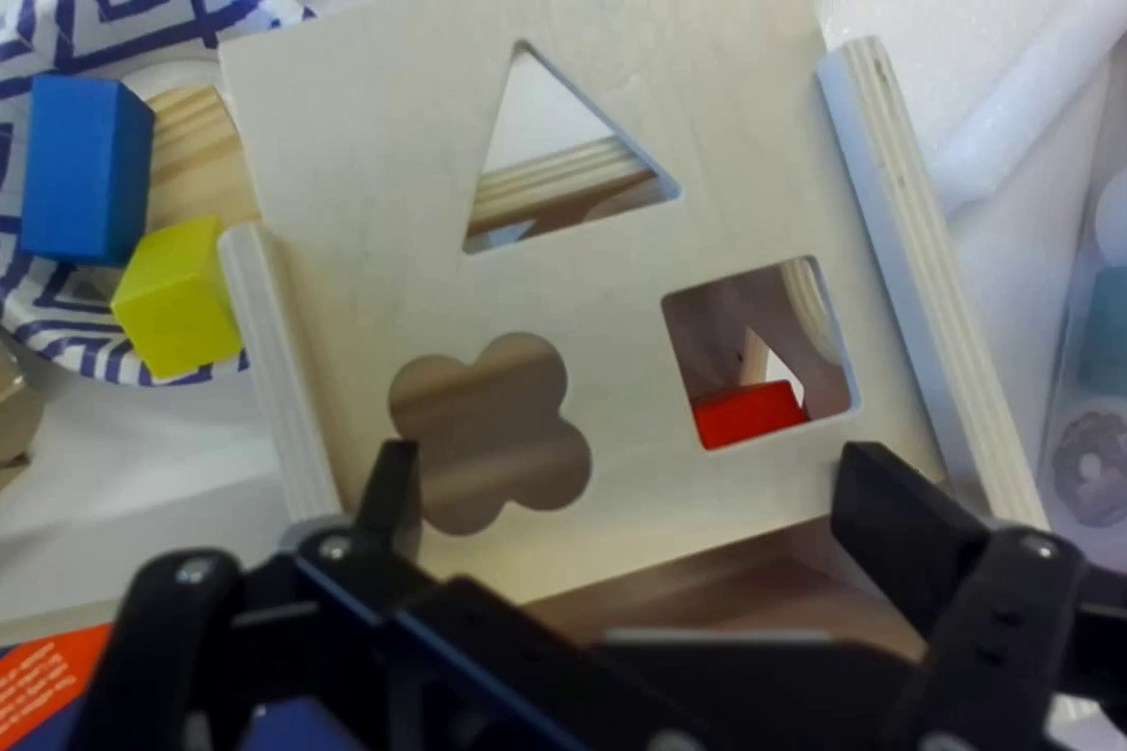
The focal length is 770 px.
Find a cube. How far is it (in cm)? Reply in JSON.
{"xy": [91, 121], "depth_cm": 25.4}
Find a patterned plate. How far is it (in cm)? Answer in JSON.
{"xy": [95, 38], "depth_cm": 27.4}
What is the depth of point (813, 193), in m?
0.17
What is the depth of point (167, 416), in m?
0.29
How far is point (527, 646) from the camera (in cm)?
8.7
